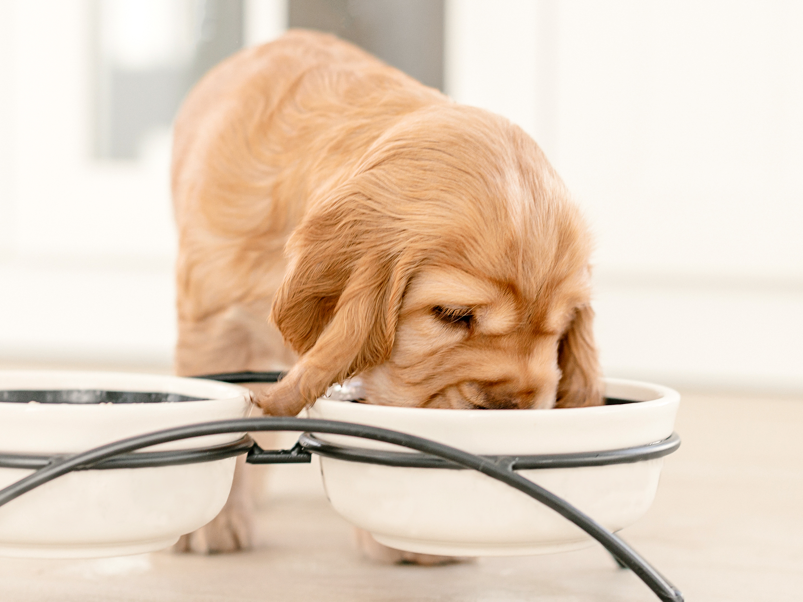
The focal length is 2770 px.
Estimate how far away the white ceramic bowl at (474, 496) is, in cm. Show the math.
Opposite edges: (322, 483), (663, 462)
True size: about 12.3 cm
Size in pixels = sqrt((663 - 322)^2 + (483 - 462)^2) = 342 px
Depth = focal length * true size / size in pixels = 2770 * 12.3 / 342 = 99.6 cm
